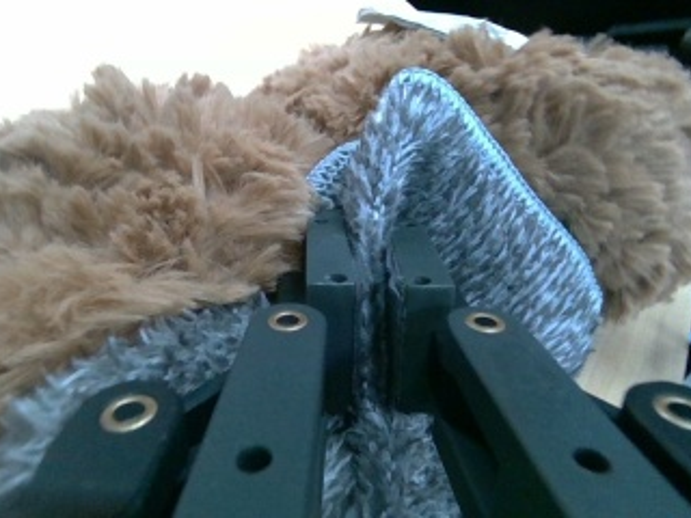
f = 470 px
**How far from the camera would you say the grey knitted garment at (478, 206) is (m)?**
Somewhere near 0.107 metres.

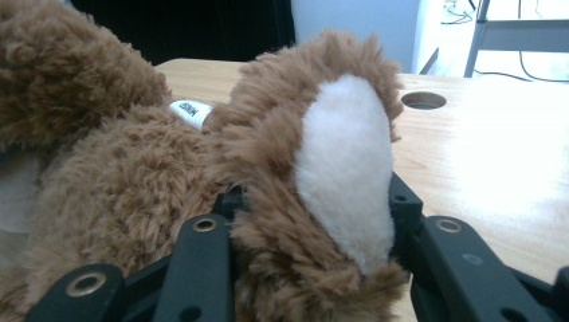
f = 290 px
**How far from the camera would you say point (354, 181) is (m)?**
Somewhere near 0.072 metres.

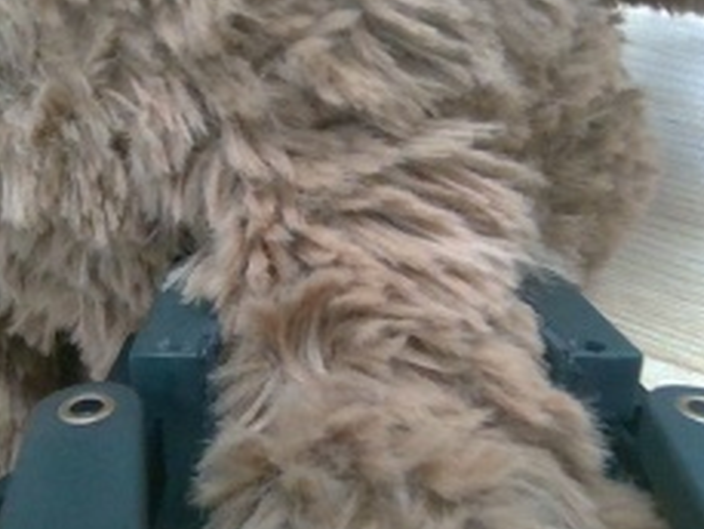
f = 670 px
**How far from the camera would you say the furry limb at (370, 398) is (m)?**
Somewhere near 0.071 metres.

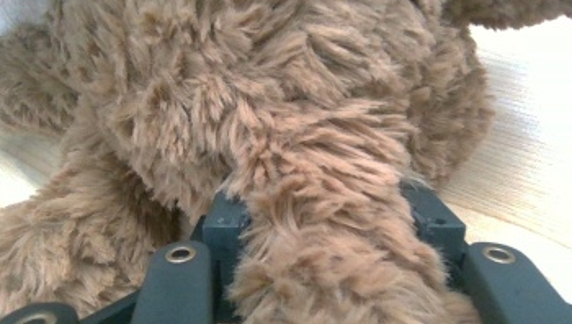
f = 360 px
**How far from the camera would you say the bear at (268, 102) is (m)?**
Somewhere near 0.082 metres.

